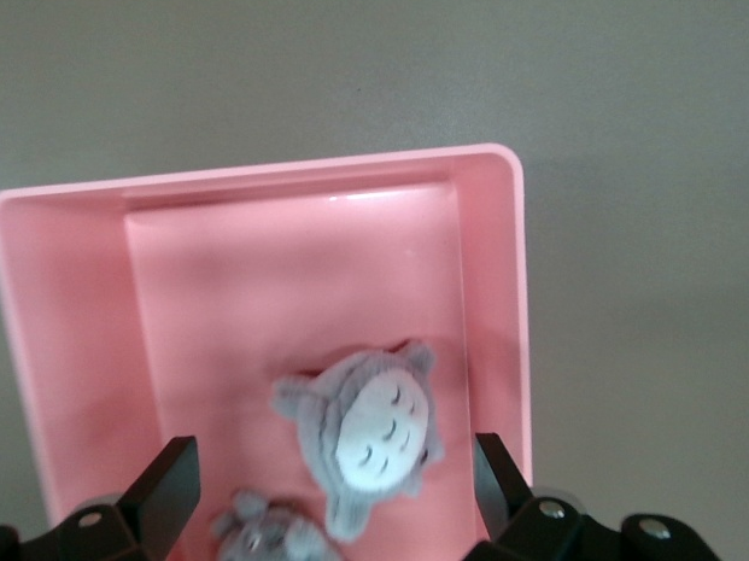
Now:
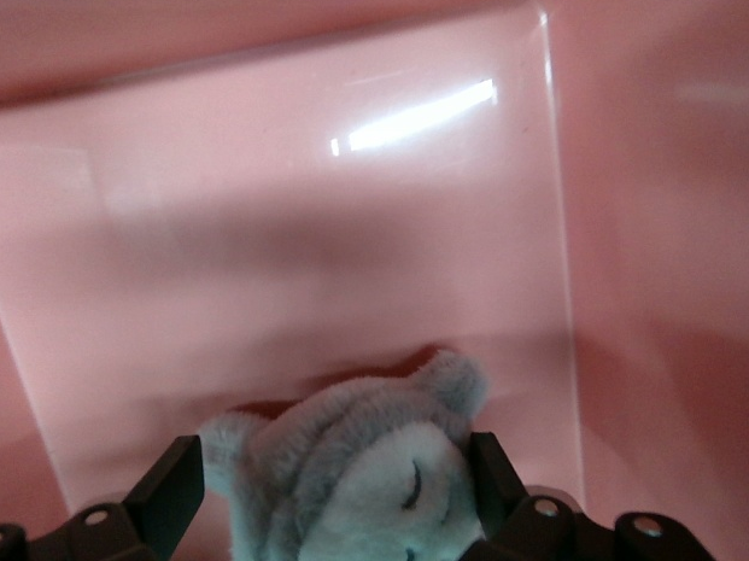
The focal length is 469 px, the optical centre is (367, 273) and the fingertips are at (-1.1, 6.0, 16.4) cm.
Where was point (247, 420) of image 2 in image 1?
[303, 376]
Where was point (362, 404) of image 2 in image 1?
[372, 358]
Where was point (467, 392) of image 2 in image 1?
[424, 360]
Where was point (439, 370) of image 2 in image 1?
[410, 349]
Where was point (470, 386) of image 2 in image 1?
[425, 358]
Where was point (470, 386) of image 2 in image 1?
[425, 358]
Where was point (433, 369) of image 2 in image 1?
[407, 349]
